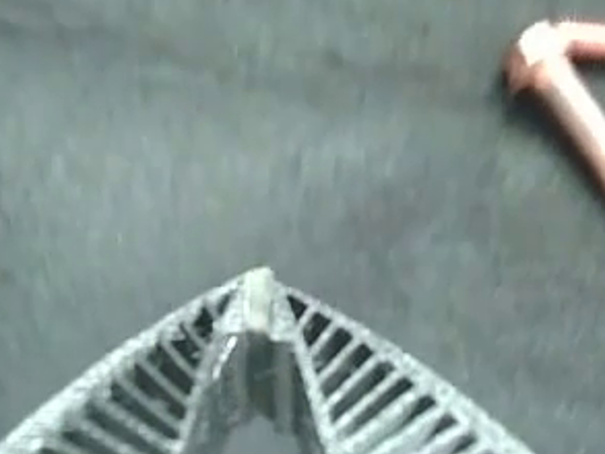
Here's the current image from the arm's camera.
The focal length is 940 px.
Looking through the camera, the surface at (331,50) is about 22.6 cm away.
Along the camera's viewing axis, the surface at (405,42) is 22.9 cm out.
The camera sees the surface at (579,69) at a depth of 22.9 cm.
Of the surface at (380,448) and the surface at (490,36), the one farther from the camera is the surface at (490,36).
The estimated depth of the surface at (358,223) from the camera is 21.1 cm.
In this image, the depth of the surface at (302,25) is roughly 22.7 cm.
